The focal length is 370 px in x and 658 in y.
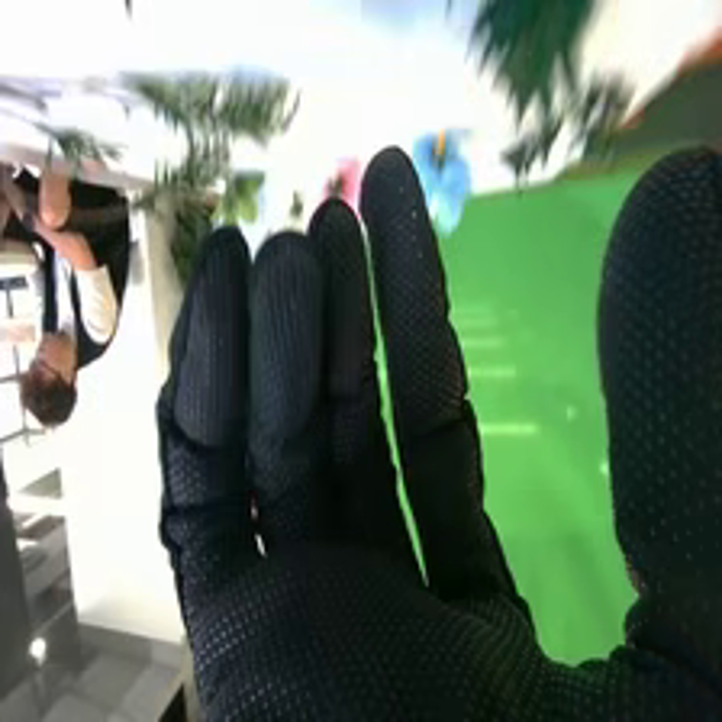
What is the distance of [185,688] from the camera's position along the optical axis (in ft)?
10.419

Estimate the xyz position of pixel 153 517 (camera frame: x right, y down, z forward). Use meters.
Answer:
(-1.730, 0.732, 2.960)

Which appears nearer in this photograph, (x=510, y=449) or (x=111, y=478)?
(x=510, y=449)

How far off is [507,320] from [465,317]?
143 mm

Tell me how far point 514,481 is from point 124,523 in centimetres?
310.1

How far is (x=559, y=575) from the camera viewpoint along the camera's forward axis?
1.325 meters

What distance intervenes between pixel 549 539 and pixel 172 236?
2.830 m

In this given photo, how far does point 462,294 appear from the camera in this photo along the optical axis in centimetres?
128.5

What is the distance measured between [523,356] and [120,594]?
3.416 m

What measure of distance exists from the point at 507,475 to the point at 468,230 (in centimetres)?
51.9

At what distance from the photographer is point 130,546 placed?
119.12 inches

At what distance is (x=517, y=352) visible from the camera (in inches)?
50.21

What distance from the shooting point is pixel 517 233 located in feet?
4.037

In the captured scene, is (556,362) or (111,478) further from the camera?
(111,478)

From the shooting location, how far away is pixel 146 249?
8.796 ft

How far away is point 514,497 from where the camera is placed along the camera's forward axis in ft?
4.355

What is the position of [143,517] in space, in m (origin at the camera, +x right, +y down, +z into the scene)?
(-1.819, 0.736, 2.974)

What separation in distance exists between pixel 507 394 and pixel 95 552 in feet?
11.338

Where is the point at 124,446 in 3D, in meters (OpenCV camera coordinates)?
(-1.948, 0.402, 2.929)

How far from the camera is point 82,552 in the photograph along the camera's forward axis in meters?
3.117

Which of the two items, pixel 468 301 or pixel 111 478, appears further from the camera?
pixel 111 478
